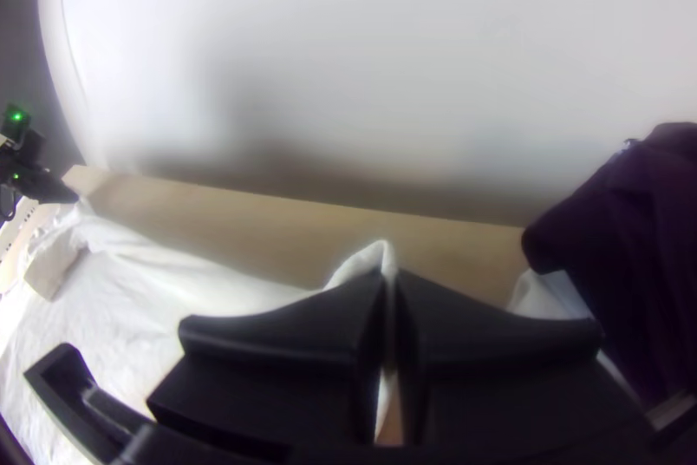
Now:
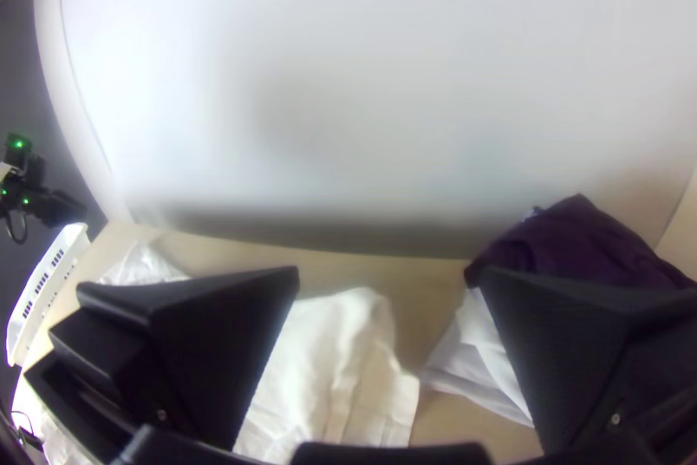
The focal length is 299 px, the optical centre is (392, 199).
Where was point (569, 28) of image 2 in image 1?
out of view
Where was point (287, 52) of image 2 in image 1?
out of view
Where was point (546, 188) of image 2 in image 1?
[595, 148]
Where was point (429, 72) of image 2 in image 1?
out of view
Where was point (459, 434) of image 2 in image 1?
out of view
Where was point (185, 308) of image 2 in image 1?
on the gripper
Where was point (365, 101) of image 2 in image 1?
out of view
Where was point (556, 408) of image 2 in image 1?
on the gripper
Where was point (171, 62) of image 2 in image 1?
out of view
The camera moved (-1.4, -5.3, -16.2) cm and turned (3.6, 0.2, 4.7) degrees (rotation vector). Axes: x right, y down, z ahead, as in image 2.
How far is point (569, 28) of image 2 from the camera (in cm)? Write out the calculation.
Same point in image 1: out of view, so can't triangulate
Estimated depth: about 33.2 cm
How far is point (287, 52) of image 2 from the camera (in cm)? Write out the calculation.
Same point in image 1: out of view, so can't triangulate
Estimated depth: about 44.0 cm
